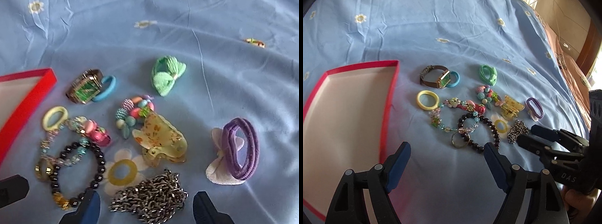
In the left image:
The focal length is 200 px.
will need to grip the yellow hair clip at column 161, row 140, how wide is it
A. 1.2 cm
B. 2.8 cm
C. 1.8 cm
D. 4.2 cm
D.
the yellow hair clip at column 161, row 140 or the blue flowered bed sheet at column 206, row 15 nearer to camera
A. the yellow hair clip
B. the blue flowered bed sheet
A.
